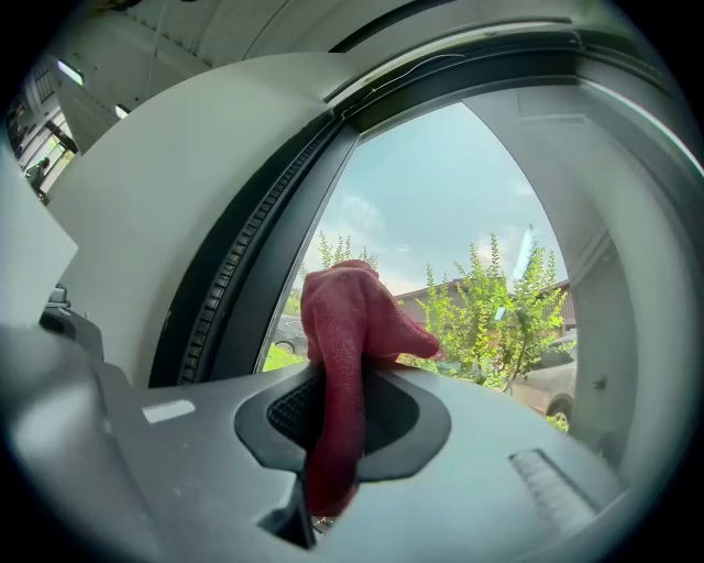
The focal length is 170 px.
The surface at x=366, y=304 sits 9.9 centimeters from the camera.
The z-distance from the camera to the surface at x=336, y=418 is 7.8 centimeters.
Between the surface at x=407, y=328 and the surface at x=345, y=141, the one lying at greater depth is the surface at x=345, y=141.
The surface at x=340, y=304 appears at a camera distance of 9.8 centimeters.
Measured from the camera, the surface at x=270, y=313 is 21.3 centimeters away.
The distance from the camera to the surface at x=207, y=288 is 16.0 centimeters.
